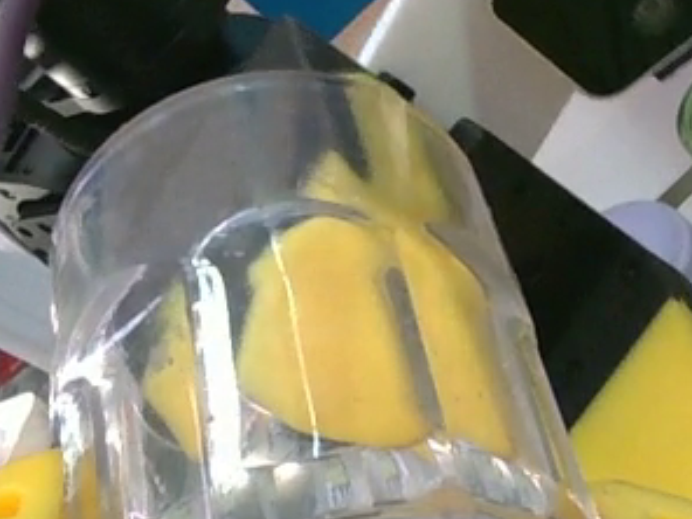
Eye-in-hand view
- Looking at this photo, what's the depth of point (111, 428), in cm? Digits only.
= 8.9
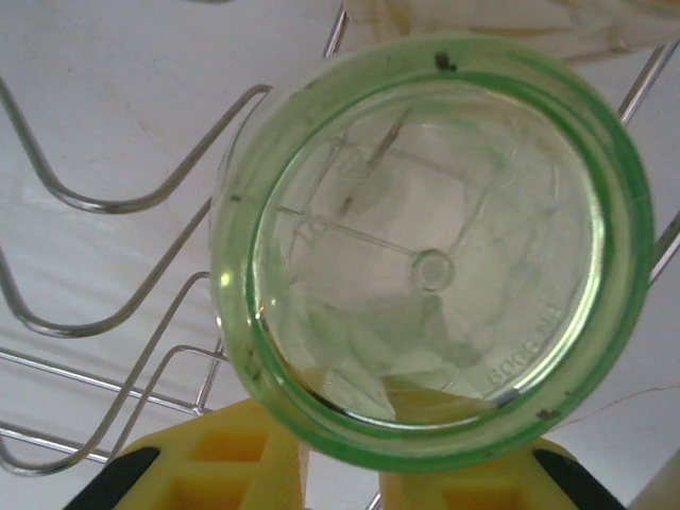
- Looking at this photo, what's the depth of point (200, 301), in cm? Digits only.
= 16.8
